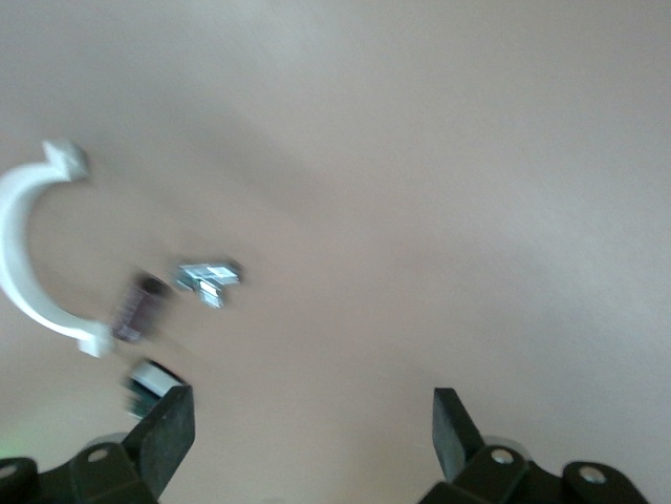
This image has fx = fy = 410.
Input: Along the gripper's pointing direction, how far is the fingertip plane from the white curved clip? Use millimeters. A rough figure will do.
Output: 212
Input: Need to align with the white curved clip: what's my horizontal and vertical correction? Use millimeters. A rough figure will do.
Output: left: 276, then up: 111
